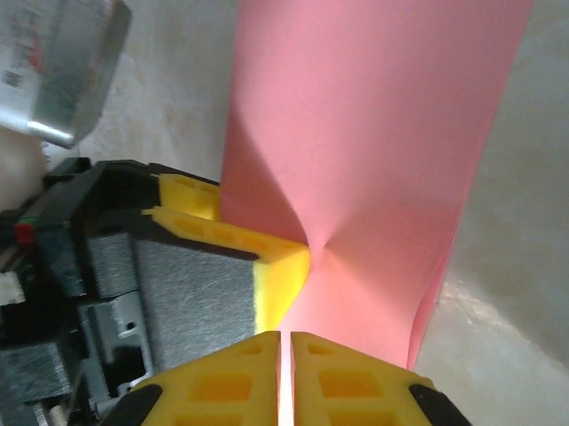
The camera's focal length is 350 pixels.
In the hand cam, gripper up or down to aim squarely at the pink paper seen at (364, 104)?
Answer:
up
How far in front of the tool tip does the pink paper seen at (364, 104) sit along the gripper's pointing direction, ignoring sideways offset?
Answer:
5.1 cm
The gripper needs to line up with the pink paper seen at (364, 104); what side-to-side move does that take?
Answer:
right 2.6 cm
